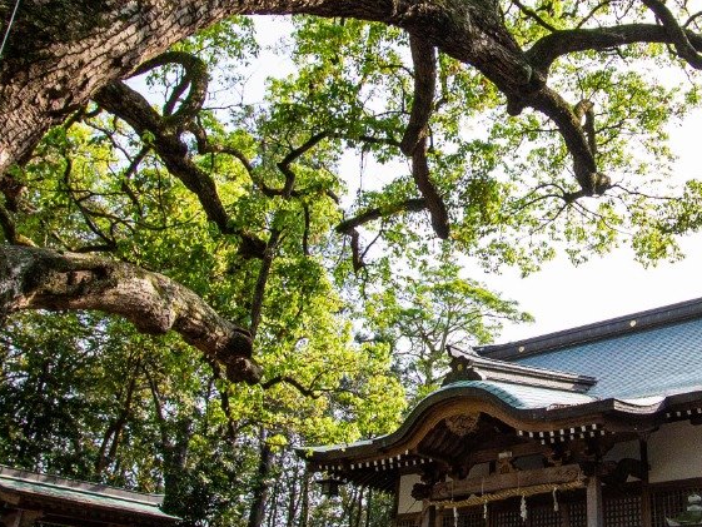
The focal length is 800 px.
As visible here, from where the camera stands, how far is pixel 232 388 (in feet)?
34.0

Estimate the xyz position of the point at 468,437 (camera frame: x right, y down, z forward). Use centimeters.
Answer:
(203, 290, 1330)

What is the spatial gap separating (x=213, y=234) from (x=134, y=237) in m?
1.06

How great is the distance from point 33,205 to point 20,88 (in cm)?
987

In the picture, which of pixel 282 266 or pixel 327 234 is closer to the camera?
pixel 282 266

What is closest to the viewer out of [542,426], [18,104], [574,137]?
[18,104]

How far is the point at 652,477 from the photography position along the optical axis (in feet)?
39.3

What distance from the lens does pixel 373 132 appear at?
1051 cm

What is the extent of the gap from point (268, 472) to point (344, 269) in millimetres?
10224

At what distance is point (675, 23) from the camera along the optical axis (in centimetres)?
786

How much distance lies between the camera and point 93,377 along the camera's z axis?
22328 millimetres

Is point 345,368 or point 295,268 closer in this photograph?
point 295,268

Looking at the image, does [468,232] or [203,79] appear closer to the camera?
[203,79]

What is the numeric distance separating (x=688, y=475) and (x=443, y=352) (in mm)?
16657

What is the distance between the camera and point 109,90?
24.2 ft

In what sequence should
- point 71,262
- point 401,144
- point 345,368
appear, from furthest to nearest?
point 345,368
point 401,144
point 71,262

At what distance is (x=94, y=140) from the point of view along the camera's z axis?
1262cm

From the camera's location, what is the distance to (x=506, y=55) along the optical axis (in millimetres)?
6361

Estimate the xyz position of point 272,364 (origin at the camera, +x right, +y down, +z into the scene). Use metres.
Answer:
(-1.09, 1.57, 13.13)

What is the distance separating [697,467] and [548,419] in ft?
8.34

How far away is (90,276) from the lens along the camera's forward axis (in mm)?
5573

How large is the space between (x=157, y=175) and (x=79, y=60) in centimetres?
836

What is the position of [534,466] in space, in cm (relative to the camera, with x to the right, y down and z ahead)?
(315, 343, 1321)
